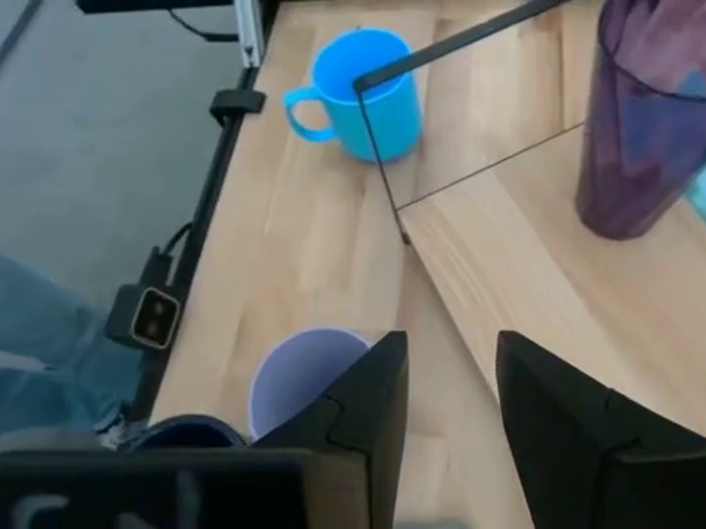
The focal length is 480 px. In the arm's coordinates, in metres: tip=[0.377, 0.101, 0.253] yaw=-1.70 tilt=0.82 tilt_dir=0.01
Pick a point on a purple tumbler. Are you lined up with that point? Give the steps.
Purple tumbler: pixel (697, 58)
Where the gripper would land if lowered straight down: (483, 451)
Error right in the picture ≈ 0.134 m
Error up in the picture ≈ 0.193 m
Picture right, in the arm's axes = (cos(yaw), sin(yaw)) = (cos(-1.70), sin(-1.70)) = (-0.129, -0.992)
Picture up, in the arm's axes = (-sin(yaw), cos(yaw)) = (0.992, -0.129)
Move = error right · picture right + error up · picture up = 0.134 · (-0.129, -0.992) + 0.193 · (0.992, -0.129) = (0.174, -0.158) m
New position = tip + move = (0.377, 0.101) + (0.174, -0.158) = (0.551, -0.057) m
Length of the move = √(0.174² + (-0.158)²) = 0.235 m
Lined up (within 0.02 m)? 0.235 ≥ 0.02, so no
